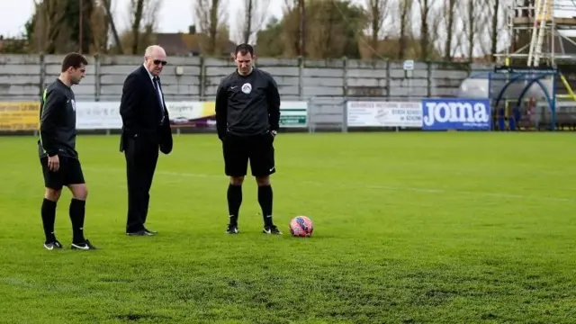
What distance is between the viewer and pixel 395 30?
216ft

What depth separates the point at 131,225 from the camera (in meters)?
11.2

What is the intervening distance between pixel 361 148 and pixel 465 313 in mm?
24837

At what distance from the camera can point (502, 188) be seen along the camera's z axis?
688 inches

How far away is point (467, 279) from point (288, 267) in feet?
4.99

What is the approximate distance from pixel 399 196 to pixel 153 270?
804 cm

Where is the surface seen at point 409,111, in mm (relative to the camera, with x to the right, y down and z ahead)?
(5545, -2312, 47156)

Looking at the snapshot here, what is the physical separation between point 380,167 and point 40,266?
14.7 meters

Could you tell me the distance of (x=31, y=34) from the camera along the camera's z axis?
5784cm

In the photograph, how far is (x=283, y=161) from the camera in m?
25.2

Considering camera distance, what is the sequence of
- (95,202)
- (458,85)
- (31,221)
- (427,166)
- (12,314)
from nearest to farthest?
(12,314) → (31,221) → (95,202) → (427,166) → (458,85)

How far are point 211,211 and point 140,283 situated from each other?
241 inches

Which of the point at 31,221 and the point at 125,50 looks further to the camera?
the point at 125,50

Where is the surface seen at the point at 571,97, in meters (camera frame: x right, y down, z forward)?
(14.43, -3.27, 52.69)

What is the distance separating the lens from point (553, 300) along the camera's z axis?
23.9 feet

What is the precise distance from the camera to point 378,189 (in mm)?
17453

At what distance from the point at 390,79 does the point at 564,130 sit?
9.64 m

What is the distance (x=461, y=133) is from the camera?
4416cm

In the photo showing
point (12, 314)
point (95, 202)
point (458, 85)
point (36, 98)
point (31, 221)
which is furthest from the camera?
point (458, 85)

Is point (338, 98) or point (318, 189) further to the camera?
point (338, 98)

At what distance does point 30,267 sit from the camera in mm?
8734

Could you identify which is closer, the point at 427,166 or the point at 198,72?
the point at 427,166

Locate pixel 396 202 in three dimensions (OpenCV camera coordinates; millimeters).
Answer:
(1577, 595, 15078)
